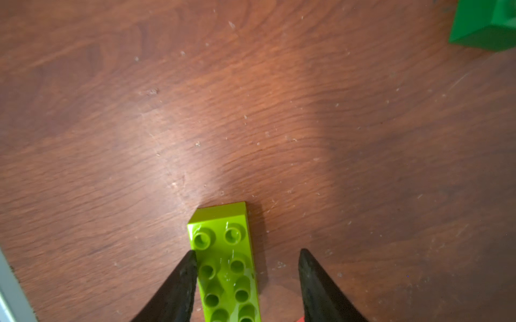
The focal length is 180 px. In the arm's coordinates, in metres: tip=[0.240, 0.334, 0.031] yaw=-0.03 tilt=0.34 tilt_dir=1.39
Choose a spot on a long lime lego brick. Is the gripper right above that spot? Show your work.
Long lime lego brick: pixel (223, 264)
Where the gripper would land: (250, 259)
Gap right in the image ≈ -0.015 m
Gap up in the image ≈ -0.003 m
Image right, in the arm's axes = (cos(yaw), sin(yaw)) = (cos(-0.03), sin(-0.03)) = (1.000, -0.030)
Image up, in the arm's axes = (-sin(yaw), cos(yaw)) = (0.030, 1.000)
Move = gap right · image right + gap up · image up = -0.015 · (1.000, -0.030) + (-0.003) · (0.030, 1.000) = (-0.015, -0.003) m
Goal = tip + move = (0.240, 0.334) + (-0.015, -0.003) = (0.225, 0.331) m
Length of the move = √((-0.015)² + (-0.003)²) = 0.015 m
Lined up (within 0.02 m)? 0.015 < 0.02, so yes
